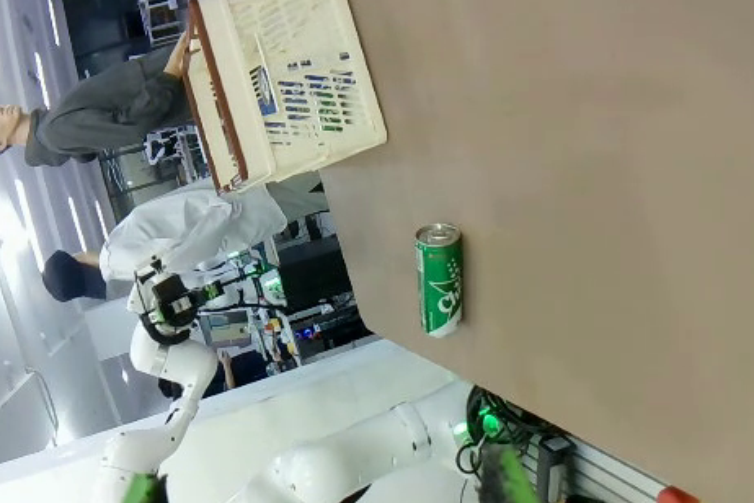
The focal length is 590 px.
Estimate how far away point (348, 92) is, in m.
0.74
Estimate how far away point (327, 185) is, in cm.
112.4
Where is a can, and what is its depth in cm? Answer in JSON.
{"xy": [439, 250], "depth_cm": 64.8}
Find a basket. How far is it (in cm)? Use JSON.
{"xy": [276, 75], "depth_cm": 70.7}
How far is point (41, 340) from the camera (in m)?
4.10
